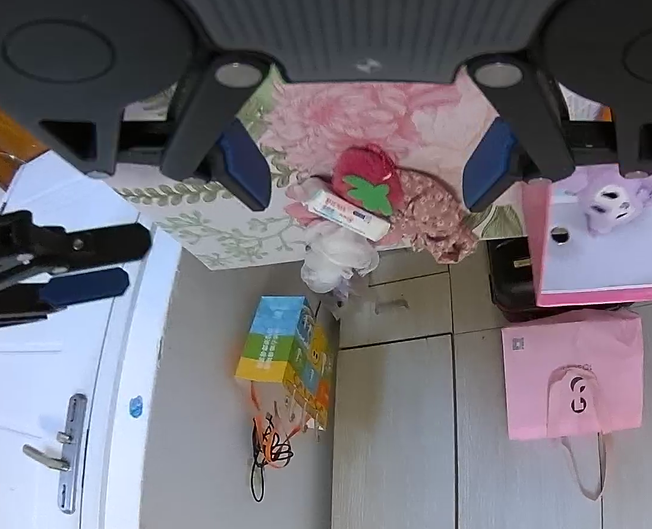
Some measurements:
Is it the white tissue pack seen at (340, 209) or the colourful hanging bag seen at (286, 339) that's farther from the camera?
the colourful hanging bag
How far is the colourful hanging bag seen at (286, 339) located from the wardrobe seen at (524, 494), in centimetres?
approximately 65.5 centimetres
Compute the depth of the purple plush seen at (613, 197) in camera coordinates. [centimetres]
approximately 29.6 centimetres
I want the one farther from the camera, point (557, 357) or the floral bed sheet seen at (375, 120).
point (557, 357)
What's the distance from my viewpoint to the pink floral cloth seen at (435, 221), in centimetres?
approximately 38.6 centimetres
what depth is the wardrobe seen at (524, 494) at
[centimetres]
approximately 85.5 centimetres
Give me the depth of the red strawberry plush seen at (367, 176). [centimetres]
approximately 36.7 centimetres
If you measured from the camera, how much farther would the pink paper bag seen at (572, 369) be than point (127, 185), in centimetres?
approximately 37.7 centimetres
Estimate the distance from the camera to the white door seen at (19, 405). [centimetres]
approximately 77.8 centimetres
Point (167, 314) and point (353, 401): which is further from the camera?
point (353, 401)
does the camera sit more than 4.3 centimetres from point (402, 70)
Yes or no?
yes
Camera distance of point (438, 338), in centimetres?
approximately 116.0 centimetres
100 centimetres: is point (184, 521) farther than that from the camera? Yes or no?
no
